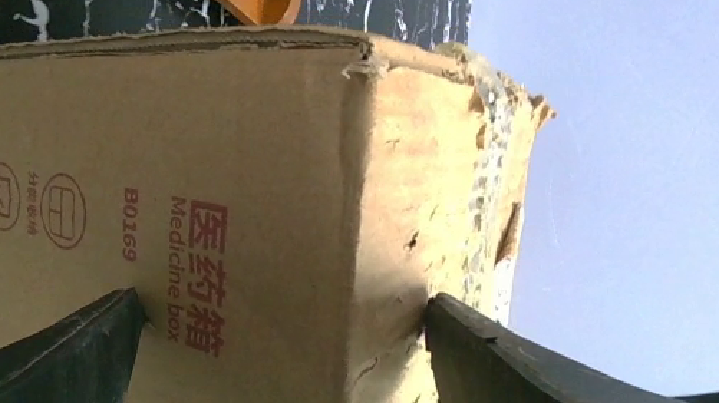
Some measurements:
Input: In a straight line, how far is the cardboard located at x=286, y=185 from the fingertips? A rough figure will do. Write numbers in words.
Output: Four centimetres.
